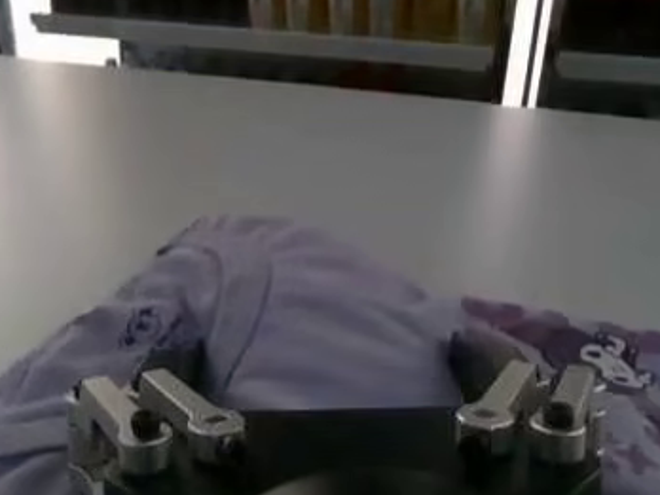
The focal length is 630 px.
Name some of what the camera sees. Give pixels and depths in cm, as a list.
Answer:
- shirt (310, 306): 27.1 cm

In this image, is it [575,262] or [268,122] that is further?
[268,122]

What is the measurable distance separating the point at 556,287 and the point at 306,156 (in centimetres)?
19.8

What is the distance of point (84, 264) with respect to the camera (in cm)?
32.1

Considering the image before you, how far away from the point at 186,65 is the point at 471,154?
1.094 m

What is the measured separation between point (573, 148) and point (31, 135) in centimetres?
40.3

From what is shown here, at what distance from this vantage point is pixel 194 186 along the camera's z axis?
15.68 inches

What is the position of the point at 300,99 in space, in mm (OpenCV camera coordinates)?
(-26, -128, 539)

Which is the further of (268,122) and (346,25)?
(346,25)

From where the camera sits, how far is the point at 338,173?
417 mm

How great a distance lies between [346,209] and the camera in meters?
0.374

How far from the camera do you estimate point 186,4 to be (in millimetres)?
1142

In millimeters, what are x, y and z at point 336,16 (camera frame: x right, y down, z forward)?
(11, -399, 1067)

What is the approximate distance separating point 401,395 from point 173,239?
0.469ft

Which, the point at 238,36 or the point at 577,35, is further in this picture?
the point at 238,36

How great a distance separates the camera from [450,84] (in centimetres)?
124.4

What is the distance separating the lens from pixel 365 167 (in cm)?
42.4

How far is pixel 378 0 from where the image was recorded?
1036mm
